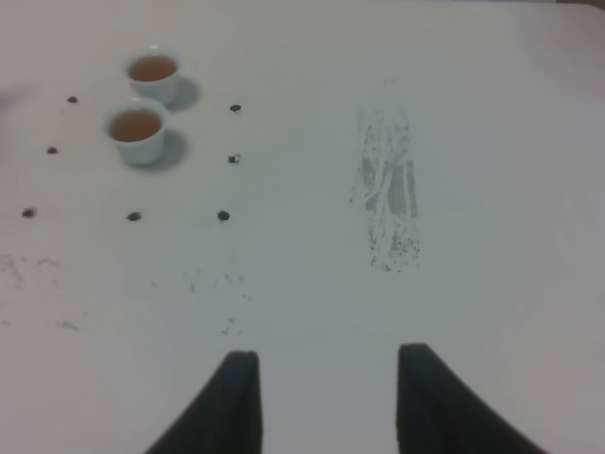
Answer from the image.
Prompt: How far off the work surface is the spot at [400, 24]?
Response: It's 0.000 meters up.

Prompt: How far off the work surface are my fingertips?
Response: I'd estimate 0.256 meters.

